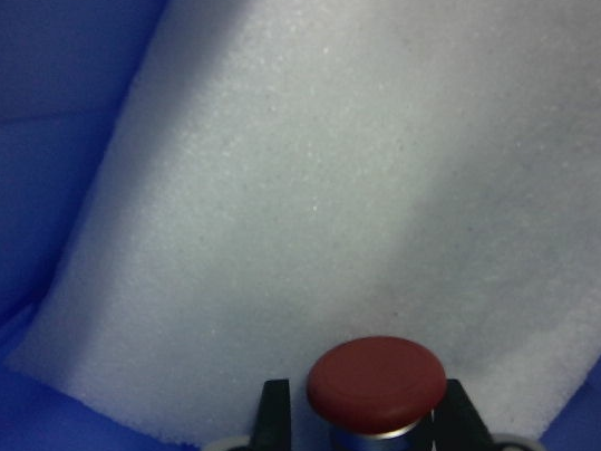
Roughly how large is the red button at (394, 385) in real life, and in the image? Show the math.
True size ≈ 3.7 cm
Edge pixels: (308, 385), (445, 385)
Size in pixels = 445 − 308 = 137 px
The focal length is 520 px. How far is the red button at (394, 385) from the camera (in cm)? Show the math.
Distance = focal length × true size ÷ size in pixels = 520 × 3.7 ÷ 137 = 14.0 cm
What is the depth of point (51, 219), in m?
0.146
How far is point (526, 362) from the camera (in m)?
0.167
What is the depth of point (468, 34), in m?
0.138
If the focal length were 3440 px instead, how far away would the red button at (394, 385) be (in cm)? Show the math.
Distance = focal length × true size ÷ size in pixels = 3440 × 3.7 ÷ 137 = 92.9 cm
